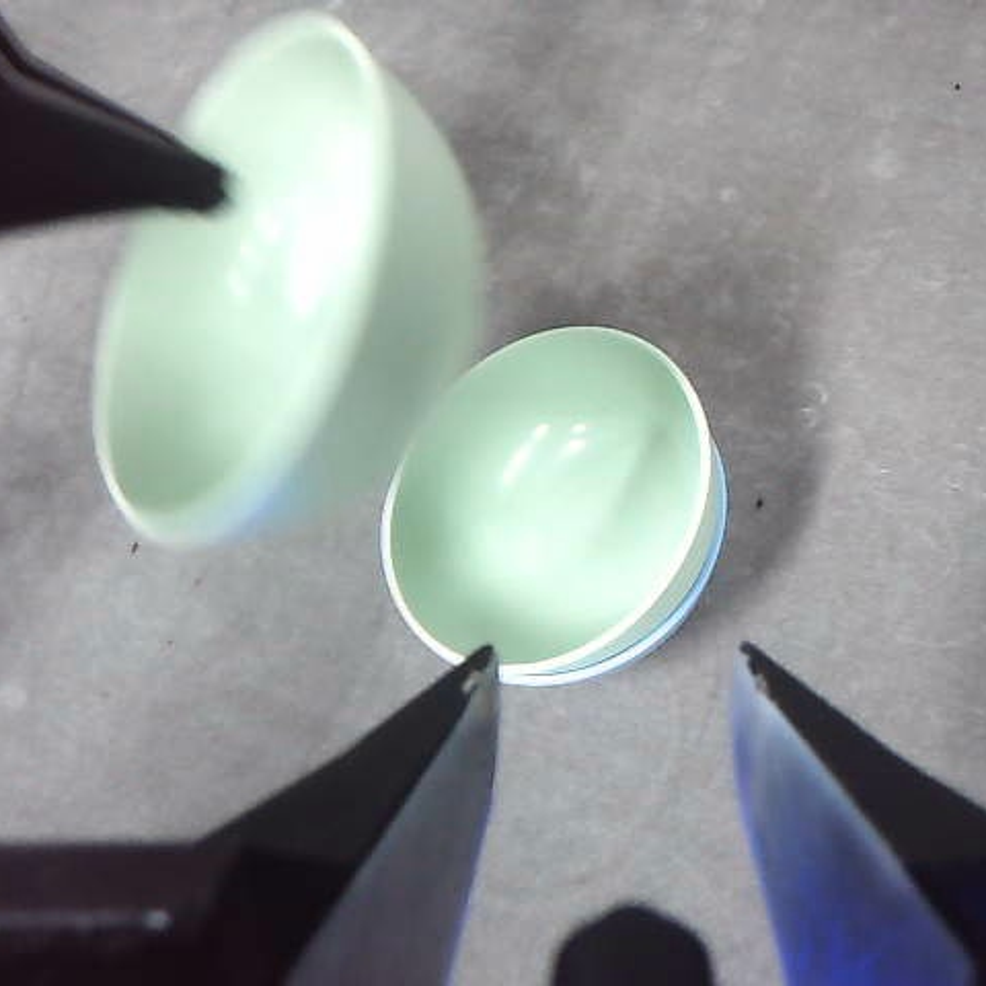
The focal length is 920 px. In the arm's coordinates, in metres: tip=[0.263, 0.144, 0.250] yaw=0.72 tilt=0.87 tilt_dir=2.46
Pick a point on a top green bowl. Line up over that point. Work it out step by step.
Top green bowl: at (284, 329)
Spot straight below the gripper: (729, 859)
Error right in the picture ≈ -0.130 m
Error up in the picture ≈ 0.149 m
Picture right, in the arm's axes = (cos(yaw), sin(yaw)) = (cos(0.72), sin(0.72)) = (0.752, 0.659)
Picture up, in the arm's axes = (-sin(yaw), cos(yaw)) = (-0.659, 0.752)
Move = error right × picture right + error up × picture up = -0.130 × (0.752, 0.659) + 0.149 × (-0.659, 0.752) = (-0.196, 0.026) m
New position = tip + move = (0.263, 0.144) + (-0.196, 0.026) = (0.067, 0.170) m
Distance to move = √((-0.196)² + 0.026²) = 0.198 m
Lined up before moving (within 0.02 m)? 0.198 ≥ 0.02, so no
